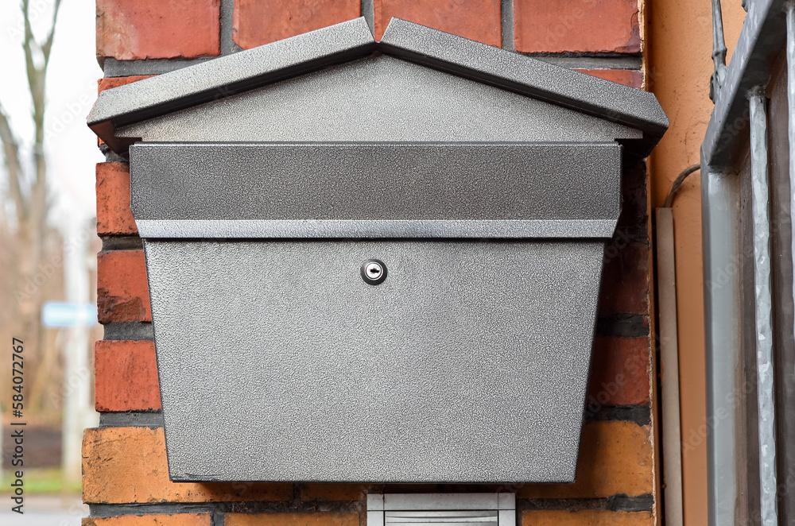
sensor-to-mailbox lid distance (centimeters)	63
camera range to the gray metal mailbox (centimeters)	64
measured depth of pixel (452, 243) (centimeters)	64
